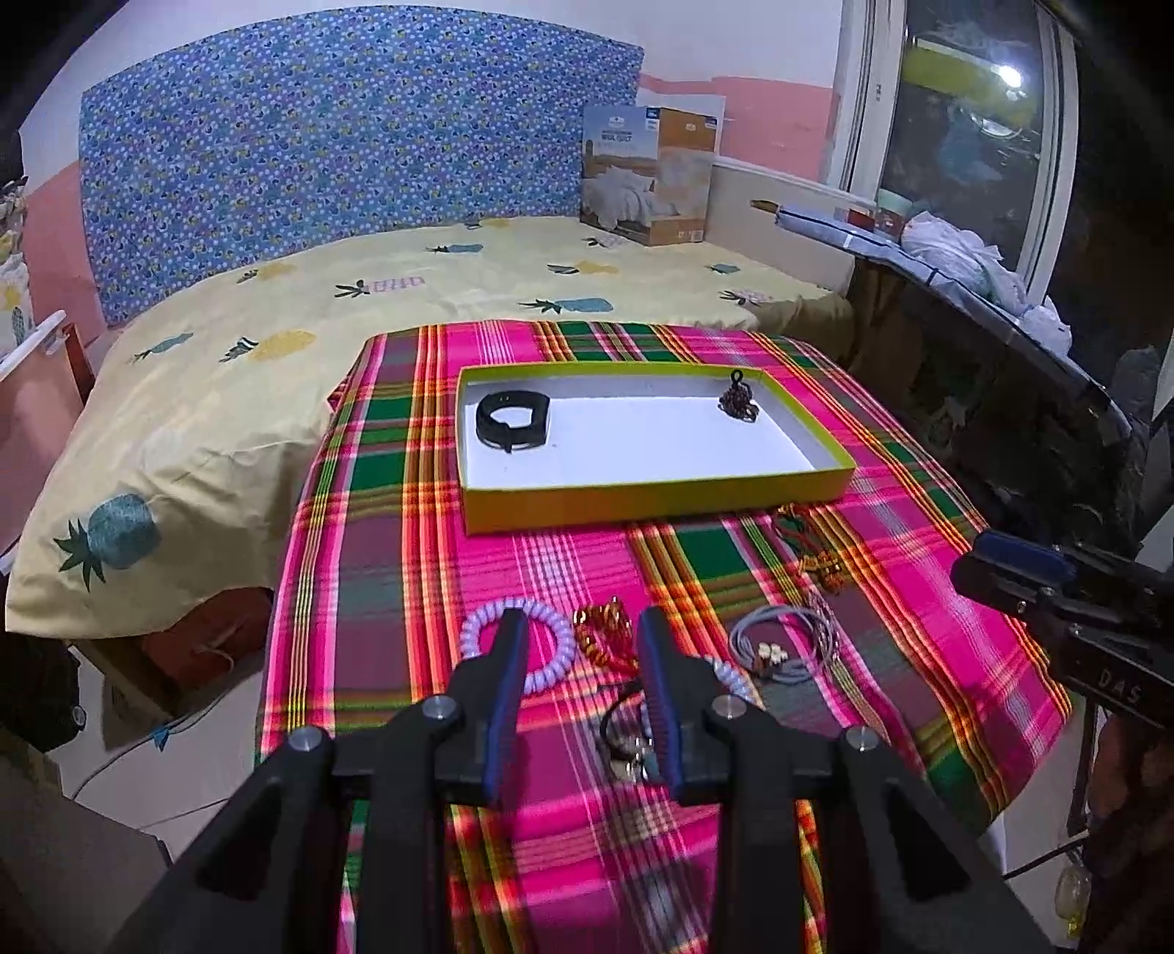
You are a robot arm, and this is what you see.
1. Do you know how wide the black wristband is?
Roughly 2.0 in.
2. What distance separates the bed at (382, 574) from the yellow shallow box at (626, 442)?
Roughly 7.7 in.
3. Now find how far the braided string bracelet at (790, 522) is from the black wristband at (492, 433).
Roughly 8.5 in.
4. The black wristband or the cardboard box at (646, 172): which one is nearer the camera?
The black wristband.
